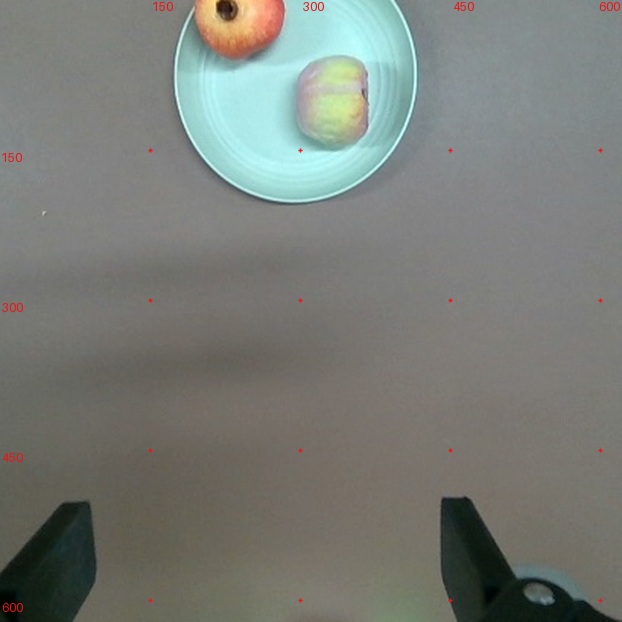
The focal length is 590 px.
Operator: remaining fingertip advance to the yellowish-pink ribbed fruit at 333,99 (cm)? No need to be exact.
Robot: Around 36 centimetres forward.
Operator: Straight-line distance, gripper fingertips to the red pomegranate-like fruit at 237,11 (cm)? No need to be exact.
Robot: Around 42 centimetres to the red pomegranate-like fruit at 237,11.
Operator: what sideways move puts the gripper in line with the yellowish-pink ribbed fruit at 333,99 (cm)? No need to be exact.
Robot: My estimate is 4 centimetres to the right.
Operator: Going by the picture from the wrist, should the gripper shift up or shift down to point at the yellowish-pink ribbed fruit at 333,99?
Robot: That's a move up.
